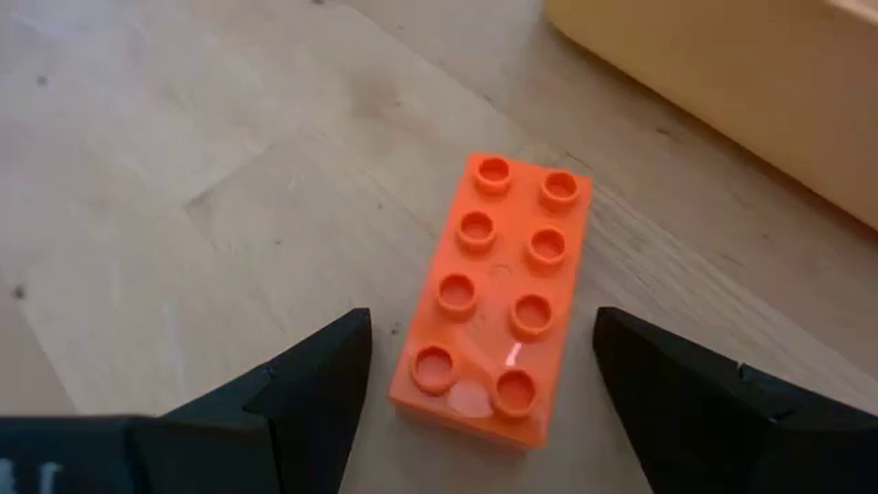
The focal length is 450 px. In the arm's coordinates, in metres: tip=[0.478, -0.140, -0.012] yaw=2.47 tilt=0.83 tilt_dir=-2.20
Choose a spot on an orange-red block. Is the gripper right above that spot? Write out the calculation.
Orange-red block: pixel (480, 358)
Spot straight below the gripper: (484, 323)
Offset right in the image ≈ -0.002 m
Offset up in the image ≈ -0.015 m
Image right, in the arm's axes = (cos(yaw), sin(yaw)) = (cos(2.47), sin(2.47)) = (-0.783, 0.622)
Image up, in the arm's axes = (-sin(yaw), cos(yaw)) = (-0.622, -0.783)
Move = offset right × image right + offset up × image up = -0.002 × (-0.783, 0.622) + (-0.015) × (-0.622, -0.783) = (0.011, 0.011) m
New position = tip + move = (0.478, -0.140) + (0.011, 0.011) = (0.489, -0.129) m
Length of the move = √(0.011² + 0.011²) = 0.016 m
Lined up (within 0.02 m)? 0.016 < 0.02, so yes
